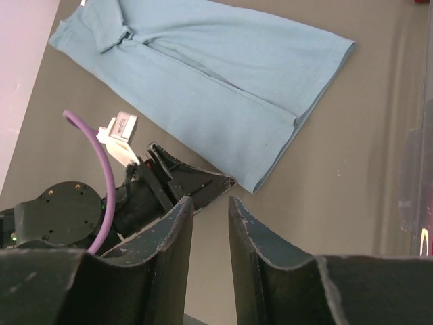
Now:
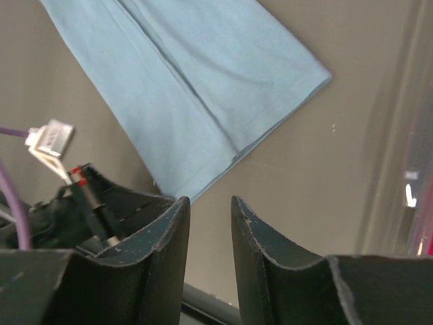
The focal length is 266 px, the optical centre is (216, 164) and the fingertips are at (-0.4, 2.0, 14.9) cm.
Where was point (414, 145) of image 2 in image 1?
[403, 179]
